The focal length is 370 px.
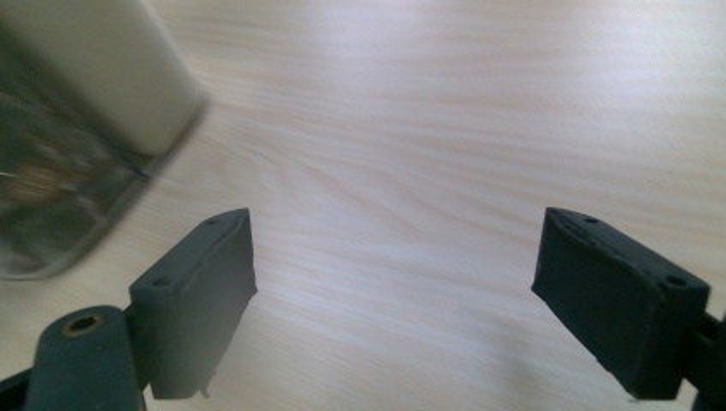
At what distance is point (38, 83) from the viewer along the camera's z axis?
0.14m

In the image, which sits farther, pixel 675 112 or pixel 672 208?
pixel 675 112

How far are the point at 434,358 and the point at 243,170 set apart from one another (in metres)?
0.13

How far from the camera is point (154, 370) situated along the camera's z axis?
0.219 feet

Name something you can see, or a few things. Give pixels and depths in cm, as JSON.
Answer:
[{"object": "blurred container", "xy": [77, 110], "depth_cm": 15.8}]

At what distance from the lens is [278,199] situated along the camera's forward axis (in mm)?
182

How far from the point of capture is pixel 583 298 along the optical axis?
3.19 inches

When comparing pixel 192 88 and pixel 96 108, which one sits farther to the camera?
pixel 192 88

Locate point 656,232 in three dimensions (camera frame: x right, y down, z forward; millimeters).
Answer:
(112, 10, 141)

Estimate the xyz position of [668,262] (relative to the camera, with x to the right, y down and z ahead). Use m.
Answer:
(0.058, 0.011, 0.069)

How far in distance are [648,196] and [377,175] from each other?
0.369 ft

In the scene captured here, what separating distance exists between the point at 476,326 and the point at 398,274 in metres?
0.04

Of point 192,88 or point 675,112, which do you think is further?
point 192,88

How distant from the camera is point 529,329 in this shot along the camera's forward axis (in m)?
0.13

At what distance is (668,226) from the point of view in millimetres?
141

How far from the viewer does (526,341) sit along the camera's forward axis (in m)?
0.13

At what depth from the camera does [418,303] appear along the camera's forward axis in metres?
0.14

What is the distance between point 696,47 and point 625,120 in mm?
64
